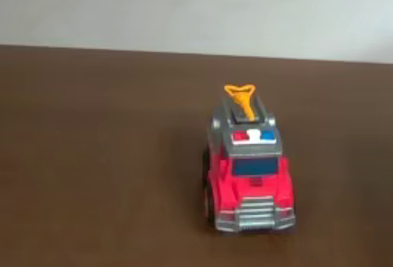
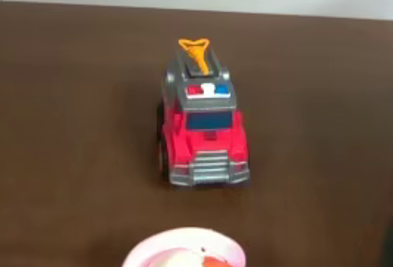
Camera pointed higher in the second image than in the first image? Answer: no
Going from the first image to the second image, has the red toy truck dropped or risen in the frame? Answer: risen
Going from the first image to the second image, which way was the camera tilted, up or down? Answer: down
